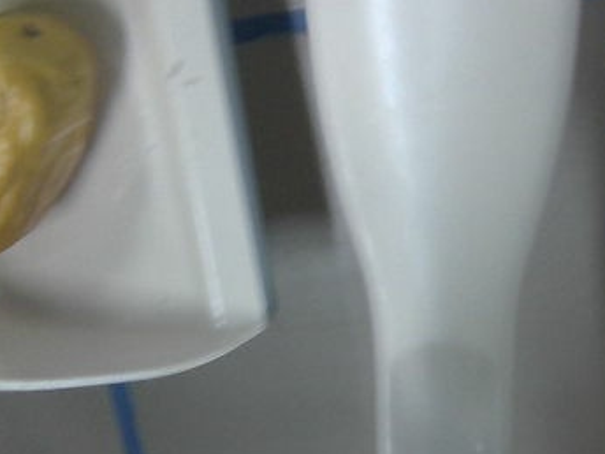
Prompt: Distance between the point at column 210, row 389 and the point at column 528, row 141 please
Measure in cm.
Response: 28.6 cm

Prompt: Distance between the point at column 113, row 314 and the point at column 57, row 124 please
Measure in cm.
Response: 9.6 cm

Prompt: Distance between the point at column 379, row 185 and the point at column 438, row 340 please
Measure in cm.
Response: 2.7 cm

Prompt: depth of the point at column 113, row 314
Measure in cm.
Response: 35.6 cm

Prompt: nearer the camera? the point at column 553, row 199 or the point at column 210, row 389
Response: The point at column 553, row 199

